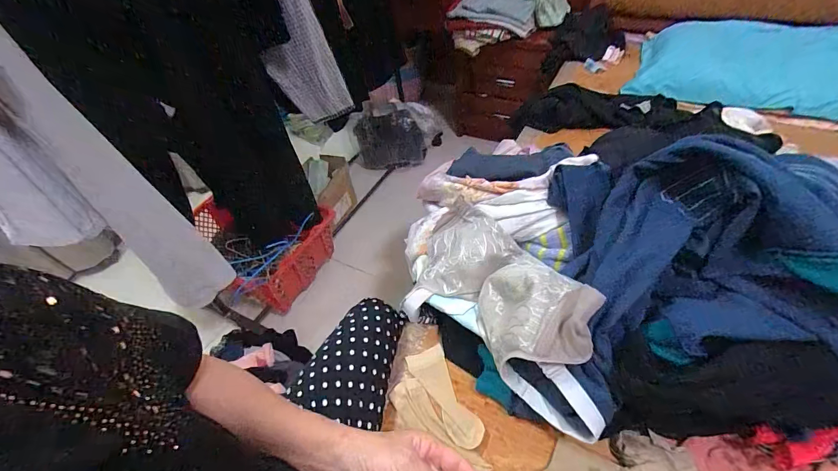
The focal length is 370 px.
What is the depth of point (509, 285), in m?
0.56
